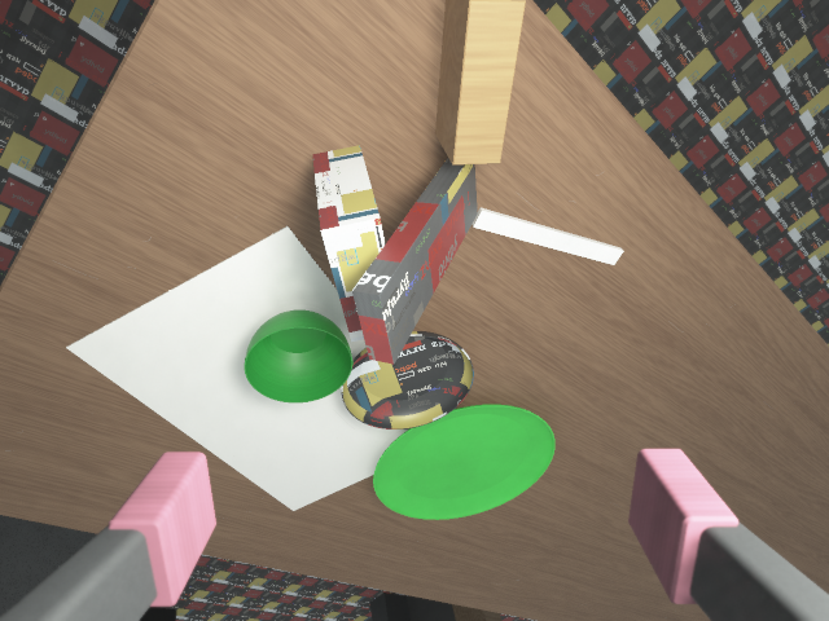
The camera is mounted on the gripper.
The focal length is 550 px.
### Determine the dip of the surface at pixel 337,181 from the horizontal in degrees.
90 deg

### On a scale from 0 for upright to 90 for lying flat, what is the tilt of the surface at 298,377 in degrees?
25 deg

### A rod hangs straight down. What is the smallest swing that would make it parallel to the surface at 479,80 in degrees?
90 deg

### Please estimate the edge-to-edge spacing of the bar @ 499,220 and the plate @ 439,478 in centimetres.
19.9 centimetres

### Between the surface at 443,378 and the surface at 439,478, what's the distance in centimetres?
18.9 centimetres

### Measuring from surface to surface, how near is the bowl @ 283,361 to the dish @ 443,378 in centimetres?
1.0 centimetres

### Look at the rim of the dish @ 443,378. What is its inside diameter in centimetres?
13.6 centimetres

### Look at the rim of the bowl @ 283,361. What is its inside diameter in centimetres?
9.2 centimetres

